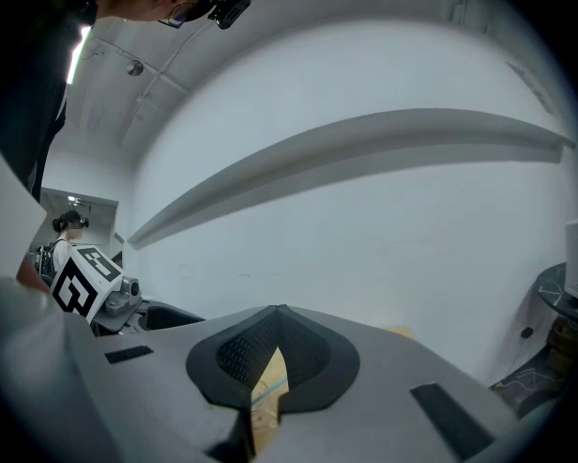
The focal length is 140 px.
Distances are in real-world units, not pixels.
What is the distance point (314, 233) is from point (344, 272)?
0.190 m

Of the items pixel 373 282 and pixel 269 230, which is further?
pixel 269 230

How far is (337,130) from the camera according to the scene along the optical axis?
1.425 feet

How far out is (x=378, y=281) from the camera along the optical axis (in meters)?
0.451

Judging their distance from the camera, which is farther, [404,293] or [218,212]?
[218,212]

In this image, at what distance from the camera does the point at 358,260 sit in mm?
487

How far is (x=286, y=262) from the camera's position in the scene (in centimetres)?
59.4

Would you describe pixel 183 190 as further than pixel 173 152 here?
No

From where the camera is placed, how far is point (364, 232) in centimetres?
48.8

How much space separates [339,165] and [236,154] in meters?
0.433

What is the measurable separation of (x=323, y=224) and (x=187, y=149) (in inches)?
38.66

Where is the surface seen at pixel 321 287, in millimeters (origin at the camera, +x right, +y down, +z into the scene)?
(128, 221, 530)

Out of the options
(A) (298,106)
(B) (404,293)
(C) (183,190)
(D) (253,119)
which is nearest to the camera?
(B) (404,293)

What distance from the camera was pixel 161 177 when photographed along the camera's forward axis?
34.85 inches

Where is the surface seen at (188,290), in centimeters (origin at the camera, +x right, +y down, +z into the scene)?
(-74.7, 43.9, 87.0)

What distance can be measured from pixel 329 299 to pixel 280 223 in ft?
1.222

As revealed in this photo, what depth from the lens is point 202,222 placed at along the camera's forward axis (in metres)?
0.830

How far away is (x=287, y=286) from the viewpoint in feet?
1.919

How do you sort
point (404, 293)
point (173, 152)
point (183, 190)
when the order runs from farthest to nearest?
point (173, 152) > point (183, 190) > point (404, 293)

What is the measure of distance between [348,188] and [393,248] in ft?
0.914

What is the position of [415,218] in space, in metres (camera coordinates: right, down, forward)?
(0.456, -0.049, 0.418)

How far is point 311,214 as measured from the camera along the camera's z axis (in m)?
0.569

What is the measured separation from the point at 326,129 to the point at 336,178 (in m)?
0.193
